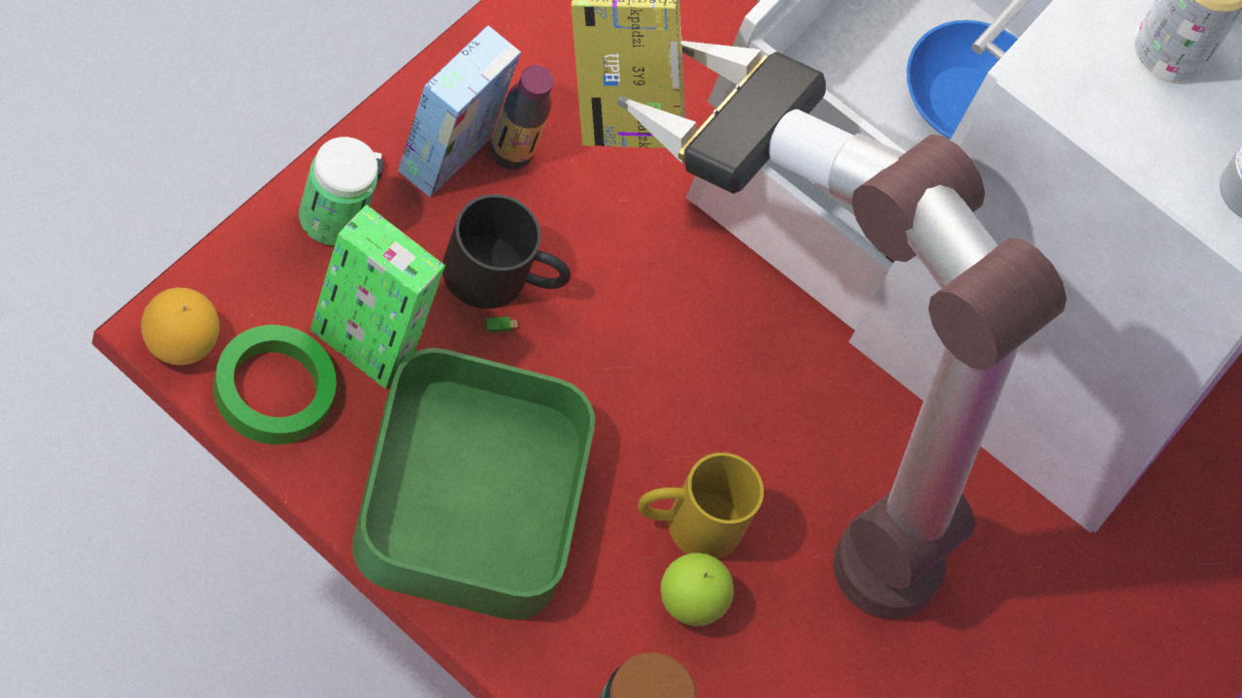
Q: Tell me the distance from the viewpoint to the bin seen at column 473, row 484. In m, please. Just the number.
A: 3.48
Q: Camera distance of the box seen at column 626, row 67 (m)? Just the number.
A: 3.33
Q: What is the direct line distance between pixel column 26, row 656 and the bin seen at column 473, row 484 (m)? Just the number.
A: 0.85
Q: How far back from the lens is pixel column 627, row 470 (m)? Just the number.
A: 3.52
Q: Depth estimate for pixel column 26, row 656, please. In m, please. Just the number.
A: 4.13
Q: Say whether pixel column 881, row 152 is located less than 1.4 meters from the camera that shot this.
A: no
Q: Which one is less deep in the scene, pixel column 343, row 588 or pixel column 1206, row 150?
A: pixel column 1206, row 150
